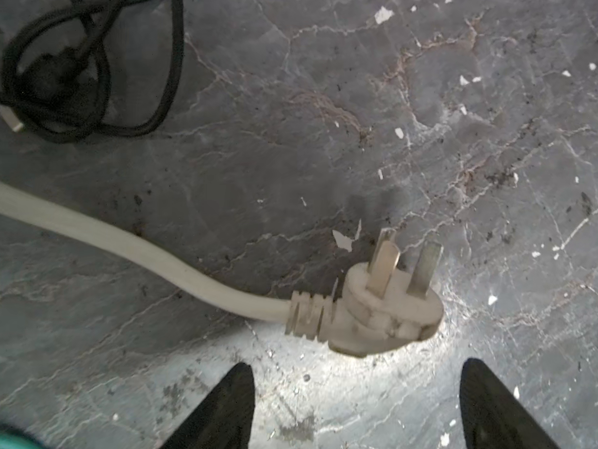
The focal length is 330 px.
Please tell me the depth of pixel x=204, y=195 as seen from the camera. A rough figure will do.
11 centimetres

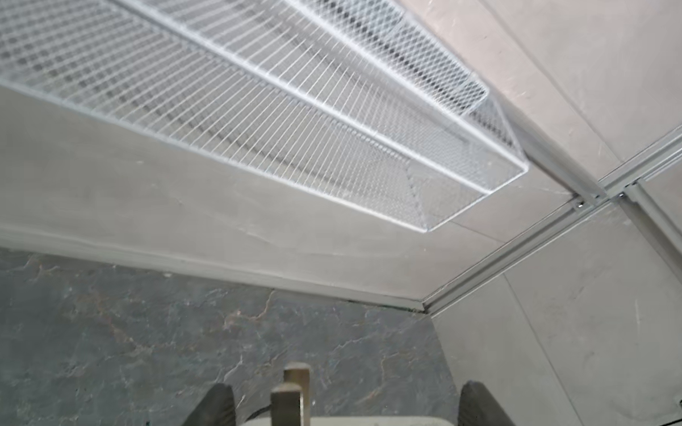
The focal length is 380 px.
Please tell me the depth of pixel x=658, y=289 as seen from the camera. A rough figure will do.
62 centimetres

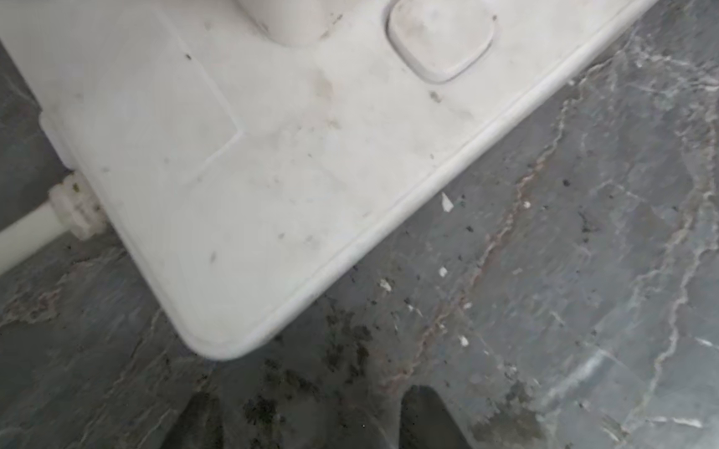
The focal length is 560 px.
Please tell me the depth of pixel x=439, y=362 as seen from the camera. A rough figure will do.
12 centimetres

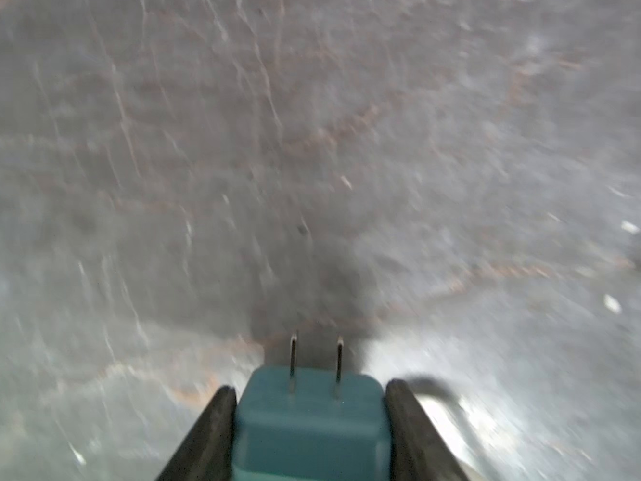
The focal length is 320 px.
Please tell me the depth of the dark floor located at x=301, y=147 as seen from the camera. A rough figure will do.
10 centimetres

